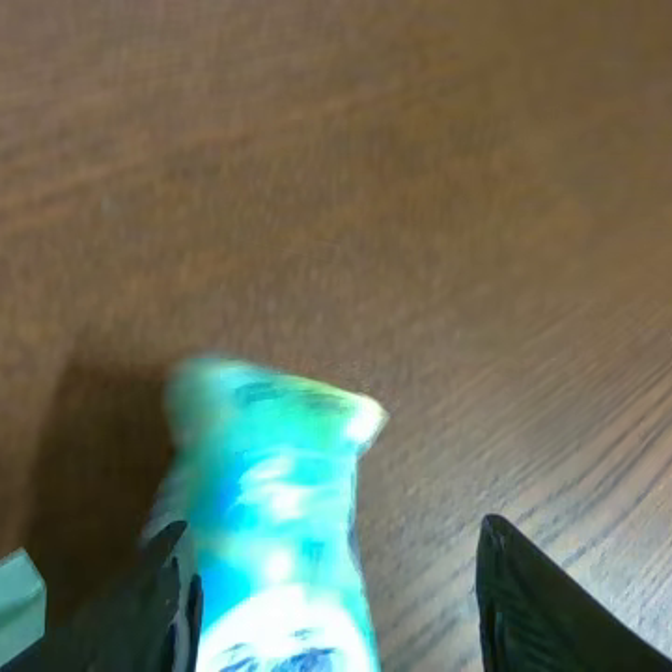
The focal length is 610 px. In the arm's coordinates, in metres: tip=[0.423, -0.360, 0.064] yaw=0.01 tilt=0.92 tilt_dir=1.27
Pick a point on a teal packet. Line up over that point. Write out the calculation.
Teal packet: pixel (275, 432)
Spot straight below the gripper: (274, 561)
Error right in the picture ≈ 0.000 m
Error up in the picture ≈ 0.028 m
Picture right, in the arm's axes = (cos(yaw), sin(yaw)) = (cos(0.01), sin(0.01)) = (1.000, 0.010)
Picture up, in the arm's axes = (-sin(yaw), cos(yaw)) = (-0.010, 1.000)
Move = error right · picture right + error up · picture up = 0.000 · (1.000, 0.010) + 0.028 · (-0.010, 1.000) = (0.000, 0.028) m
New position = tip + move = (0.423, -0.360) + (0.000, 0.028) = (0.423, -0.332) m
Length of the move = √(0.000² + 0.028²) = 0.028 m
Lined up before moving (within 0.02 m)? 0.028 ≥ 0.02, so no
